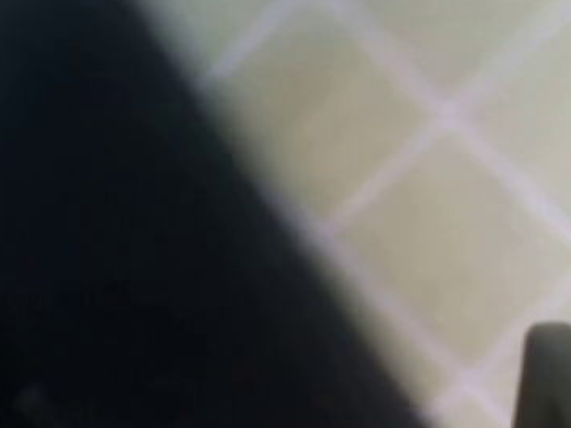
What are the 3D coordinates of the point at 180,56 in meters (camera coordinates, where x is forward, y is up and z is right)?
(0.261, 0.043, -0.029)

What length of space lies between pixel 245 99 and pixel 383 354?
77mm

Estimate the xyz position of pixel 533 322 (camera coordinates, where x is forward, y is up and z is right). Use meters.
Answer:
(0.245, -0.027, 0.062)

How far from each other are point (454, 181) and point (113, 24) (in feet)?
0.332

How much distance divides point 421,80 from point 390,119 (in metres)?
0.013

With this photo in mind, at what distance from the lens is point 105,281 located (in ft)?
0.827

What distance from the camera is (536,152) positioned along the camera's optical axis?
0.813 feet

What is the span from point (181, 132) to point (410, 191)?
0.204 feet

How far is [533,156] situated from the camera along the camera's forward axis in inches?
9.76

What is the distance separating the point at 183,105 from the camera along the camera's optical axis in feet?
0.845

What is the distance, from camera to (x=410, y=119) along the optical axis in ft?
0.828

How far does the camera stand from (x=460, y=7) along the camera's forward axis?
0.828ft

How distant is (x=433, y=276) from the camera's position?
0.249m

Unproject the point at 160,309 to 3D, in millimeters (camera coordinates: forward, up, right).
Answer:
(249, -25, -32)

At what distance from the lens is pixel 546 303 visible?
9.64 inches

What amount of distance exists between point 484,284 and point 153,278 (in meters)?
0.085

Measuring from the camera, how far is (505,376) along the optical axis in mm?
245

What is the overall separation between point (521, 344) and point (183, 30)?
121mm
